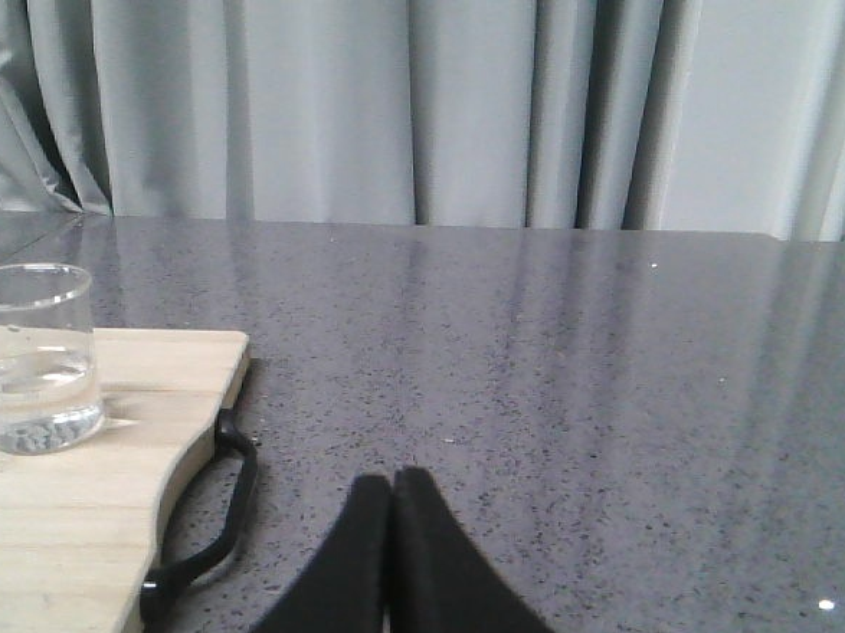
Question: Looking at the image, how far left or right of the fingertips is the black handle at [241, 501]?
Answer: 55 mm to the left.

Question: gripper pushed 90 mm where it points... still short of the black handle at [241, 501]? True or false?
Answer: True.

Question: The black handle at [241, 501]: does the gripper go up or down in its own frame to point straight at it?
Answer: Down.

